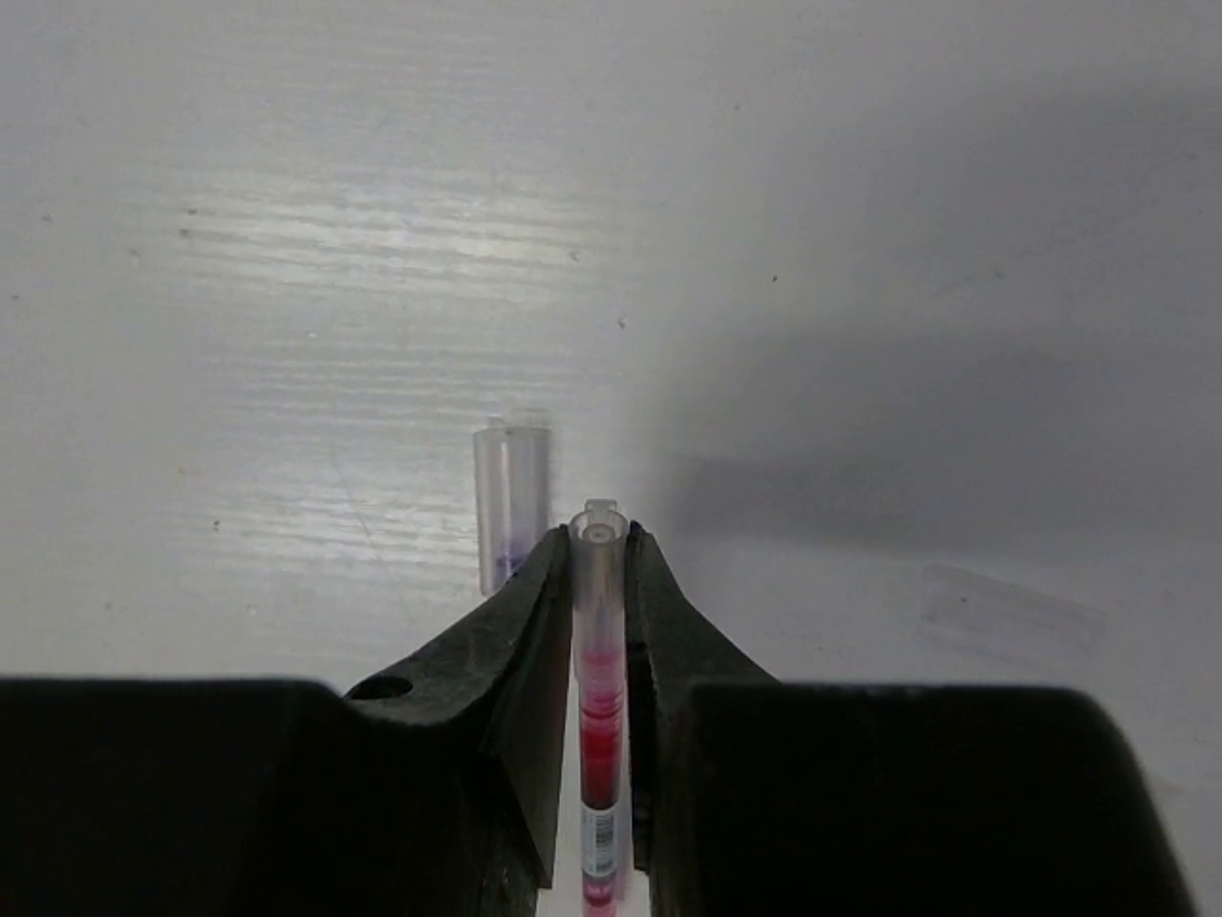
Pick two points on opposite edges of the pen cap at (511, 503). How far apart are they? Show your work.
Real size ~ 1.8 cm
Edge pixels: (478, 505), (549, 502)
Size in pixels = sqrt((549 - 478)**2 + (505 - 502)**2) = 71 px
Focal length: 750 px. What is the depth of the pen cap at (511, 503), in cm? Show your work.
Distance from the camera = focal length * real size / size in pixels = 750 * 1.8 / 71 = 19.0 cm
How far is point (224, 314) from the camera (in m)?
0.177
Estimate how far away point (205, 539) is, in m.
0.196
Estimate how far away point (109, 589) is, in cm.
20.4
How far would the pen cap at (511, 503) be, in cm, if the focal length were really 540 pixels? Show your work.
Distance from the camera = focal length * real size / size in pixels = 540 * 1.8 / 71 = 13.7 cm
